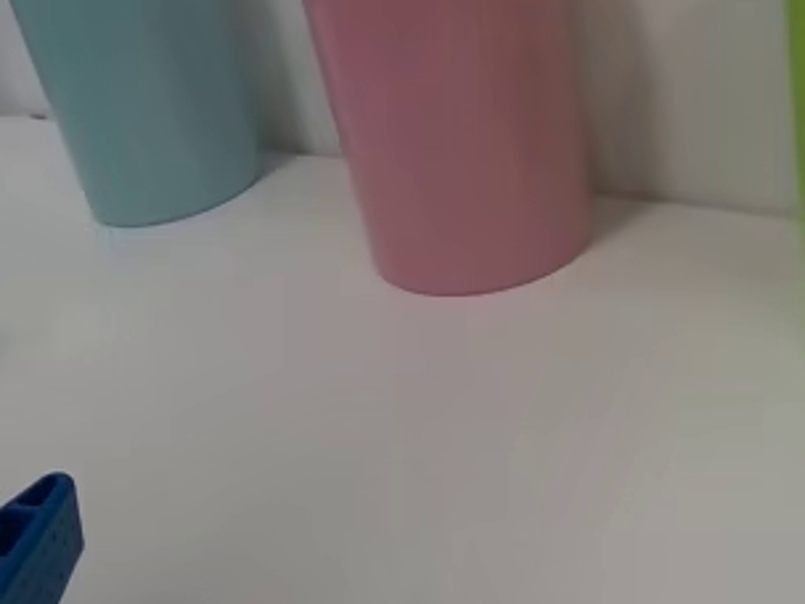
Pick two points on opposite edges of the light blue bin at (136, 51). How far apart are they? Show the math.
Actual span ≈ 14.2 cm
Edges: (48, 96), (231, 35)
Apparent span = sqrt((231 - 48)^2 + (96 - 35)^2) = 193 px
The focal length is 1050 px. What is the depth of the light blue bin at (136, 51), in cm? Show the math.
Depth = focal length * actual span / apparent span = 1050 * 14.2 / 193 = 77.3 cm
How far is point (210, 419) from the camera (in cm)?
56.2
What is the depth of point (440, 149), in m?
0.58
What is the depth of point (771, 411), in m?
0.48
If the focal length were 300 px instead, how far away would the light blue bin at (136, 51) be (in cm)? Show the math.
Depth = focal length * actual span / apparent span = 300 * 14.2 / 193 = 22.1 cm
